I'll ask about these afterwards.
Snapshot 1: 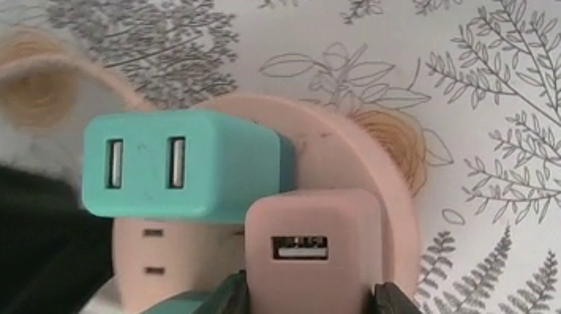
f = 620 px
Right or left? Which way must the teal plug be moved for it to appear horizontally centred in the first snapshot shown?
Right
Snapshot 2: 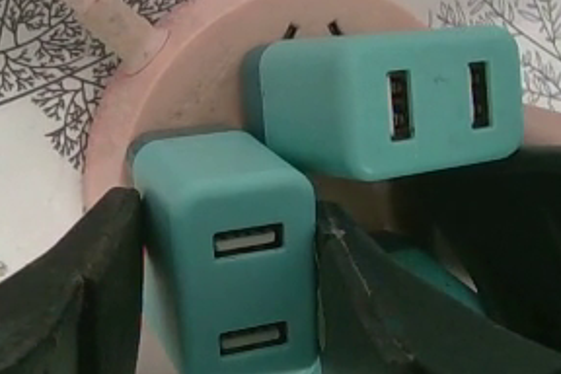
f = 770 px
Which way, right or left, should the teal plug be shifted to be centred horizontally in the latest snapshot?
Left
